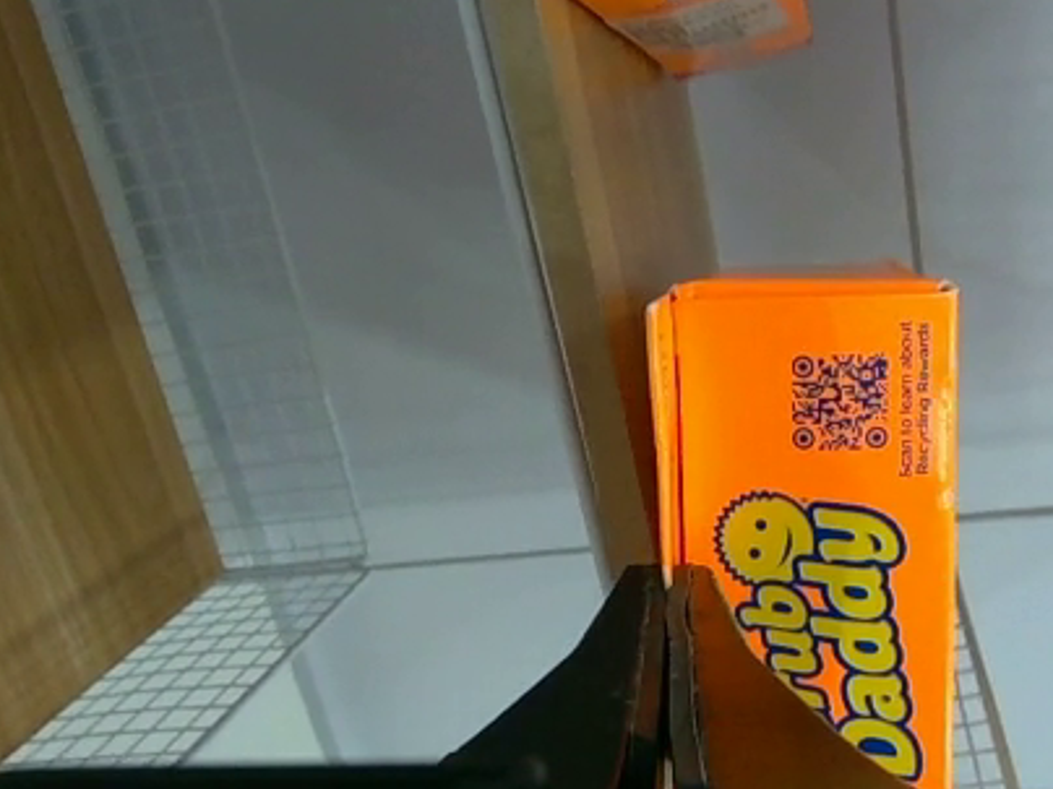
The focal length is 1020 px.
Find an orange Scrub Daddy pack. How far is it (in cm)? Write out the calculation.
Location: (806, 394)
Opposite edges: (663, 532), (955, 532)
Apparent size = 955 − 663 = 292 px
Real size ≈ 4.2 cm
Depth = focal length × real size / apparent size = 1020 × 4.2 / 292 = 14.7 cm
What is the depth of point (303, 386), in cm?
45.6
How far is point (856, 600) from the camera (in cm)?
14.8
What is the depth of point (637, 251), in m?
0.21
